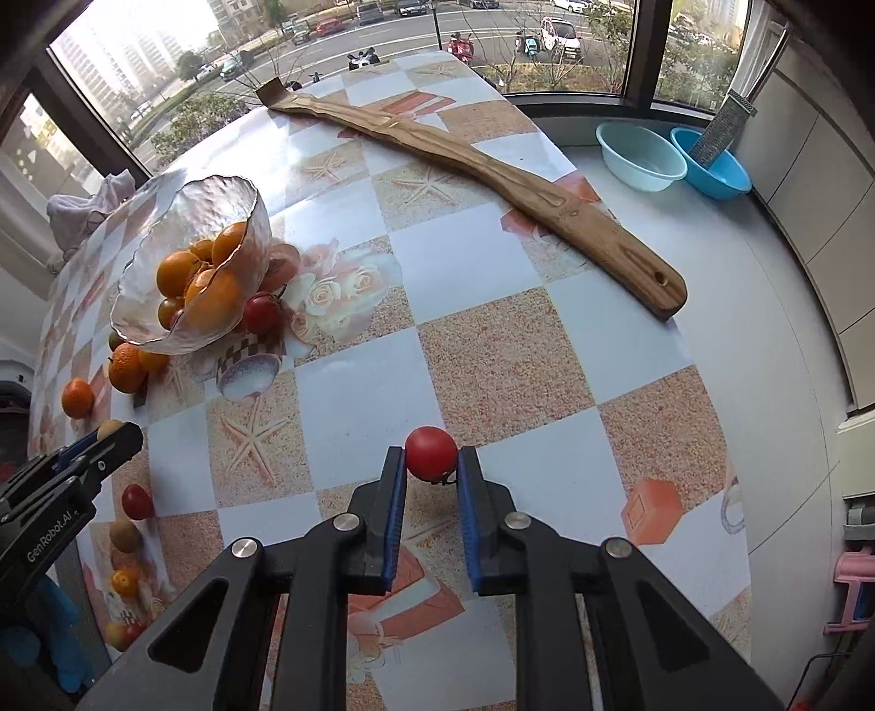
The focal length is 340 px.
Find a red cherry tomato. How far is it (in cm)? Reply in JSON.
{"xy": [430, 450], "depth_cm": 11.4}
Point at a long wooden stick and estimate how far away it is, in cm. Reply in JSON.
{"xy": [548, 203], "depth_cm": 15.7}
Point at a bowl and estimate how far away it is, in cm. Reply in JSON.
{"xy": [636, 154], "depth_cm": 86.4}
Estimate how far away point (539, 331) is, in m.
0.148
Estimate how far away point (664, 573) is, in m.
0.102
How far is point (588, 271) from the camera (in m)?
0.152
